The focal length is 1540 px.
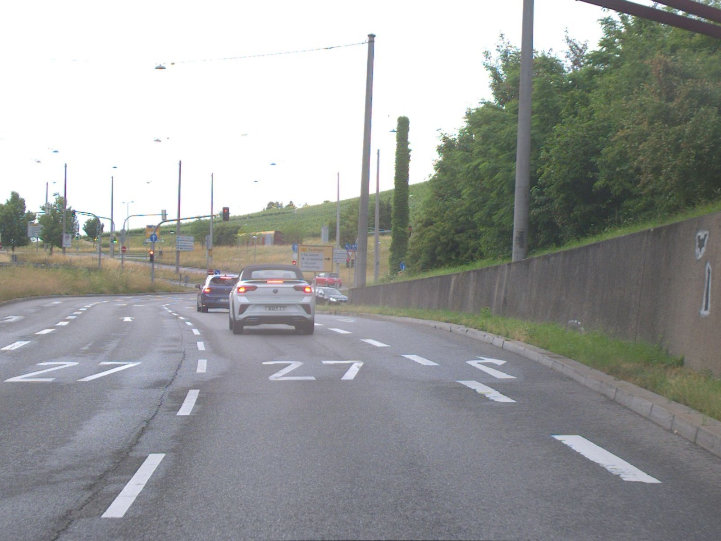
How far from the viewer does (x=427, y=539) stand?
8366 millimetres

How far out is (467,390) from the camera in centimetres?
1770

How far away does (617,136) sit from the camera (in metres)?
33.3

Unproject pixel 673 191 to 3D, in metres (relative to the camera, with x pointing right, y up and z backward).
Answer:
(6.62, 1.66, -32.59)

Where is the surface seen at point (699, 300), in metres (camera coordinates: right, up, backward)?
(4.43, -0.40, -20.12)

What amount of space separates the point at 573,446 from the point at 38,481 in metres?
4.43

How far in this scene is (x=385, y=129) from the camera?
67.8m

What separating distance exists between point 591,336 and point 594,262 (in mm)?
3480

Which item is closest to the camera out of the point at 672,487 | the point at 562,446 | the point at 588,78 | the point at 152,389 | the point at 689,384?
the point at 672,487

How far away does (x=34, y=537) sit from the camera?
848 centimetres

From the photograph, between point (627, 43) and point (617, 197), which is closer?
point (617, 197)

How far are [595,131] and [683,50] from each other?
2.51 meters

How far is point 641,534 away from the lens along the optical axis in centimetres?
848

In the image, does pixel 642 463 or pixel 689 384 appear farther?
pixel 689 384

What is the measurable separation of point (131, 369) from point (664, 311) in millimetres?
7633

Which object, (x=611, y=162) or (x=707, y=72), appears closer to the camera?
(x=707, y=72)

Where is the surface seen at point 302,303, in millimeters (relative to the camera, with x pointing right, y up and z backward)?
(-1230, -694, -32583)

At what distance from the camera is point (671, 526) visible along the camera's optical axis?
29.1ft

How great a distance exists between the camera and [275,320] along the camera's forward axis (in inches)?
1288

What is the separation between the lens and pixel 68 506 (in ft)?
31.5

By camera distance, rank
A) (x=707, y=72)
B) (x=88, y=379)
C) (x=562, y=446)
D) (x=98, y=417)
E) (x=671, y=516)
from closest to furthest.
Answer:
(x=671, y=516), (x=562, y=446), (x=98, y=417), (x=88, y=379), (x=707, y=72)

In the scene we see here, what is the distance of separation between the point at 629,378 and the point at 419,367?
4.29m

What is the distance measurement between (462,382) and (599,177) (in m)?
17.2
